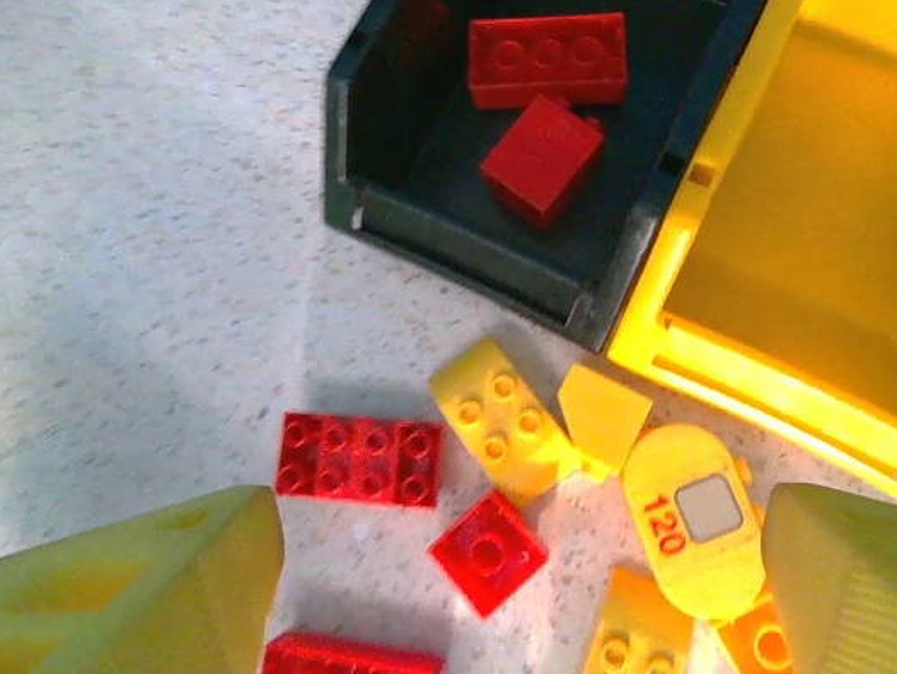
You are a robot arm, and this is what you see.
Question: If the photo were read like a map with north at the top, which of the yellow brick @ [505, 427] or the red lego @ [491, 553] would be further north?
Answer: the yellow brick

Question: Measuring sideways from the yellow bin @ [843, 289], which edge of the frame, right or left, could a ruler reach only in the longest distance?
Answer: left

